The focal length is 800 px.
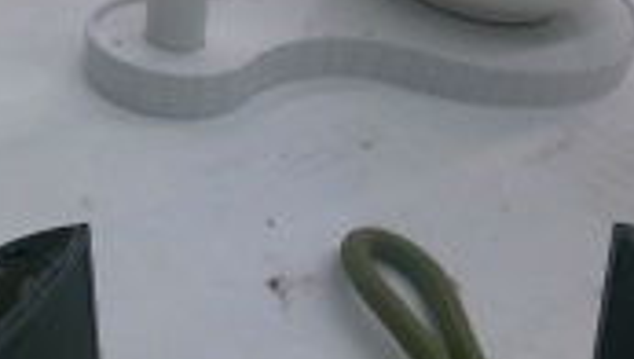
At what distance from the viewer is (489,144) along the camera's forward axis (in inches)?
11.16

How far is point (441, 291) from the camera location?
0.207 metres

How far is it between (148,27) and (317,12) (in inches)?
2.78

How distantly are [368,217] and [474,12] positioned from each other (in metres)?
0.121

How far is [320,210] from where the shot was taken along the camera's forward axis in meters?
0.235

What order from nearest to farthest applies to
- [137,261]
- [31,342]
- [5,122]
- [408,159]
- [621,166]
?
[31,342] → [137,261] → [5,122] → [408,159] → [621,166]

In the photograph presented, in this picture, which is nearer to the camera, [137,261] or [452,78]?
[137,261]

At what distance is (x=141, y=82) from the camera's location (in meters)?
0.254

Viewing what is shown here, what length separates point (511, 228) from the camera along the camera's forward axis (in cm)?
24.7

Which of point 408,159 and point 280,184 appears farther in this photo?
point 408,159

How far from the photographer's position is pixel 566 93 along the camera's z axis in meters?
0.314

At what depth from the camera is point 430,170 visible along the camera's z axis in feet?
0.866

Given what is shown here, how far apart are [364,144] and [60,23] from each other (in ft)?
0.396

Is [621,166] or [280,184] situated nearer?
[280,184]

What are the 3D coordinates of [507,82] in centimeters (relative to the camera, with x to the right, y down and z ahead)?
(7.0, -3.5, 30.3)

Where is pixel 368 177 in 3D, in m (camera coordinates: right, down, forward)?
(0.016, 0.000, 0.253)

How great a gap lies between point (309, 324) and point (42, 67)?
0.135 metres

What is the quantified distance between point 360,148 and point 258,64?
0.046 metres

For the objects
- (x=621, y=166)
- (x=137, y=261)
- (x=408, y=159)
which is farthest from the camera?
(x=621, y=166)

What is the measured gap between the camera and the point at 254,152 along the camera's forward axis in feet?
0.828

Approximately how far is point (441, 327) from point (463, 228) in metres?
0.051

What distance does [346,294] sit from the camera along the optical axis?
0.209 metres

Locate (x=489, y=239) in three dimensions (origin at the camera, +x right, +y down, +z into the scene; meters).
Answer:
(0.051, 0.019, 0.241)
